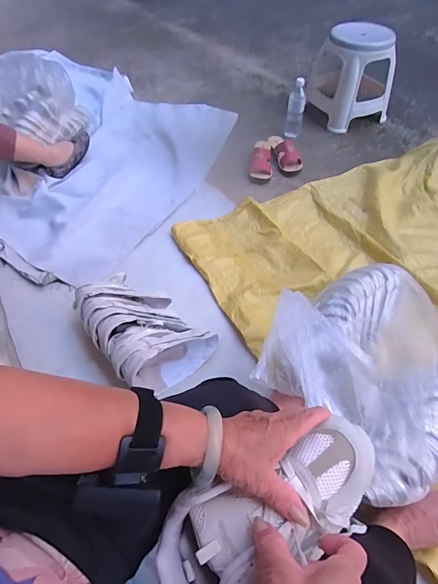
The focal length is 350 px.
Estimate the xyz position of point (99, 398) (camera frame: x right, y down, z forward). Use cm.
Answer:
(-9.4, 8.4, 28.0)

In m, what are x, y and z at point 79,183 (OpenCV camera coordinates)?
(-0.507, -0.395, 1.287)

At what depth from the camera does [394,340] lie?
744 mm

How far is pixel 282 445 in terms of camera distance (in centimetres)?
32.5

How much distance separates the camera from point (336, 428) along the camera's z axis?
36.3 centimetres

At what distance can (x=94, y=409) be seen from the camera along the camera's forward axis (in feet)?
0.887

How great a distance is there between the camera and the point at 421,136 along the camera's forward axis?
1537 millimetres

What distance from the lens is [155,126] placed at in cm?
145.5

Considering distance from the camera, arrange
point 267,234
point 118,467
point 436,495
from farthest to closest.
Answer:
point 267,234, point 436,495, point 118,467

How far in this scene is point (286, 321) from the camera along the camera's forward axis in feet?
2.183

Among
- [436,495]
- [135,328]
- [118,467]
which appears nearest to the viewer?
[118,467]

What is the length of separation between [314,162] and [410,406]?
3.304 feet

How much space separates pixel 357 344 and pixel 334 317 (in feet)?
0.248

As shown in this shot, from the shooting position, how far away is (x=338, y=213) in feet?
3.884

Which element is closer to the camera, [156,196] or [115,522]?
[115,522]

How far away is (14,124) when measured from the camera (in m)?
1.229

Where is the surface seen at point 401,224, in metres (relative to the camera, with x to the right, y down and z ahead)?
(0.586, -0.216, 1.139)

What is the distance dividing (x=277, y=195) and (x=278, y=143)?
28.0cm

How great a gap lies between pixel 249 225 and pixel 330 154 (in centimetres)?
57.5

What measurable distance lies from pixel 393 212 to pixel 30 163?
4.293 feet

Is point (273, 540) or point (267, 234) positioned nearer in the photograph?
point (273, 540)

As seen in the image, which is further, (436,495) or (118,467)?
(436,495)

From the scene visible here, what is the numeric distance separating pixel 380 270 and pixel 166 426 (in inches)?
28.09
